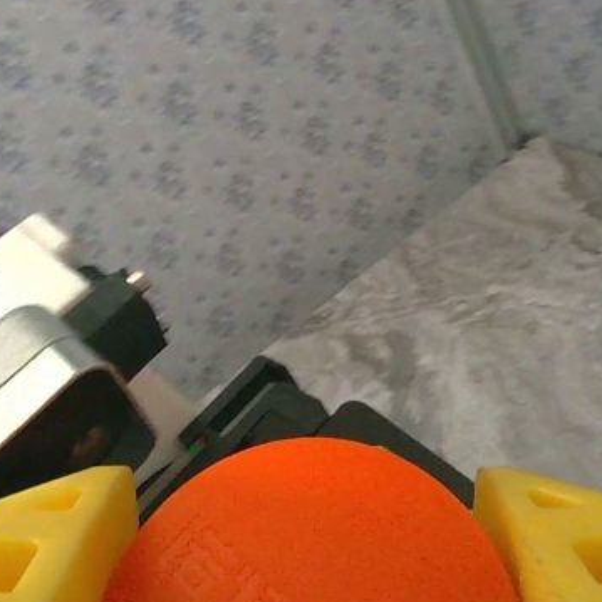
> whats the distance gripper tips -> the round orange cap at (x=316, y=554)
approximately 0.9 in
